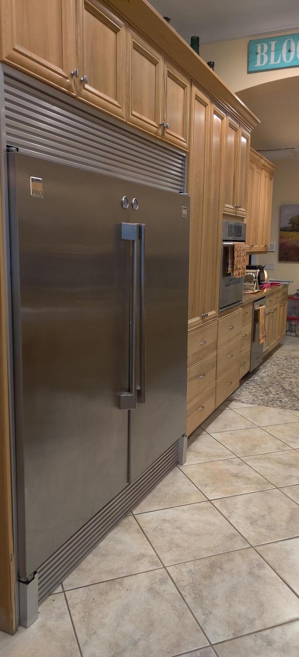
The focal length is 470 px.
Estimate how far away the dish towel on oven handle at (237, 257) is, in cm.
363.7
